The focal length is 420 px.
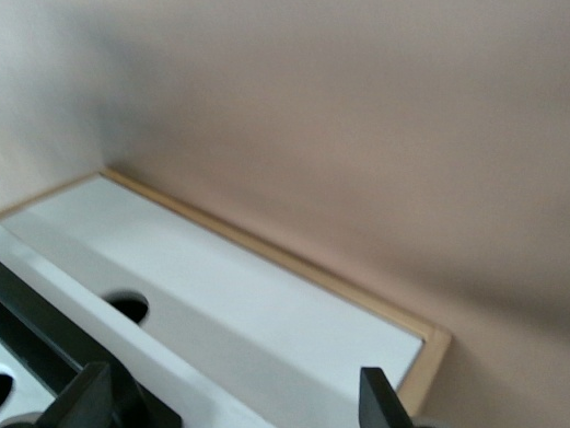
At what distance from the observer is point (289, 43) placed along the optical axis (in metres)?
0.22

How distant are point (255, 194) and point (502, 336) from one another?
0.558 feet

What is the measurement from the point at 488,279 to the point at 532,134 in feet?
0.26

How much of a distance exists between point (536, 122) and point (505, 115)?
1.2cm

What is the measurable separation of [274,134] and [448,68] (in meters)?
0.11

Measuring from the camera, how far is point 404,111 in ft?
0.67

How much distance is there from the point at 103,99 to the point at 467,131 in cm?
28.9

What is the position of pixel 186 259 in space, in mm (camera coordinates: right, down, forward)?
(-68, 32, 289)

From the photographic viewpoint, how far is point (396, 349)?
0.771 feet

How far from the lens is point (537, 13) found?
158 millimetres

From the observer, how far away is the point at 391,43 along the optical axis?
0.633ft

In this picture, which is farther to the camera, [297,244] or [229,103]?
[297,244]

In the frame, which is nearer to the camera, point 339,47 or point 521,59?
point 521,59

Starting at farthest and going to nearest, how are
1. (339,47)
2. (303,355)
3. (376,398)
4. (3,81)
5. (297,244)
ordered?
(3,81), (297,244), (303,355), (339,47), (376,398)

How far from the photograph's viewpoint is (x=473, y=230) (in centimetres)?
21.1

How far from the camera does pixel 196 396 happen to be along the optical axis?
0.678ft

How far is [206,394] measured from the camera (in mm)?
208

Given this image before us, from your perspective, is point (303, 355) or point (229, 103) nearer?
point (303, 355)

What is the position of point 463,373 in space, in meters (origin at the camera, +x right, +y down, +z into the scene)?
(0.107, 0.096, 0.257)

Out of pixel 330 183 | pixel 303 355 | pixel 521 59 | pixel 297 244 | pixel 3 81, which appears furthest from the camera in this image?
pixel 3 81

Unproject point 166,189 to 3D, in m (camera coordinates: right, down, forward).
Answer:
(-0.100, -0.020, 0.354)

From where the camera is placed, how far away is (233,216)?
0.32 m

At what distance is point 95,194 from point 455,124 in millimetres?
284
